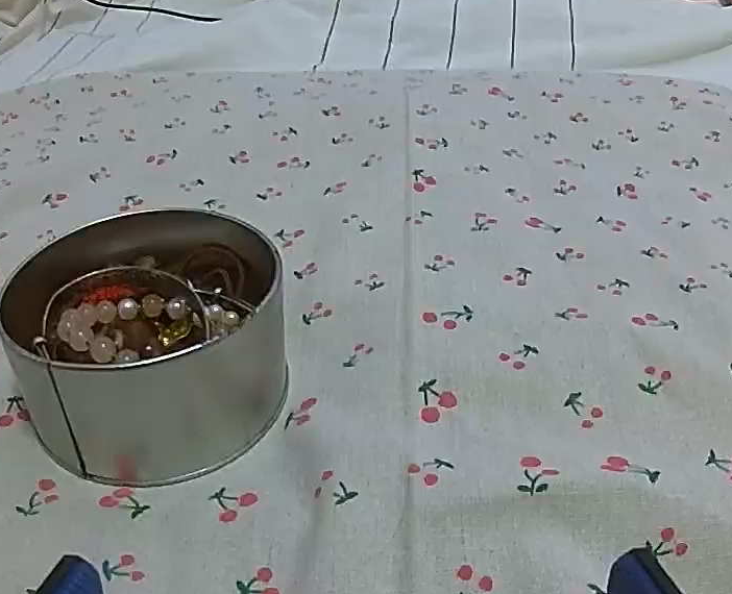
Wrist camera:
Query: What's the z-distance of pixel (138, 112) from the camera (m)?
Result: 0.417
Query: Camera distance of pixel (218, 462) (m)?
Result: 0.190
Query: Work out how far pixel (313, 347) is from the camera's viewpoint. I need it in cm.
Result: 23.5
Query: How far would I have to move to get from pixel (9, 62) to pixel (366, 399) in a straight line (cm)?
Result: 59.9
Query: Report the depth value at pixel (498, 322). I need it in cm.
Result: 23.7
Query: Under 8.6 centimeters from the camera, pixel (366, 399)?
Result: Nope
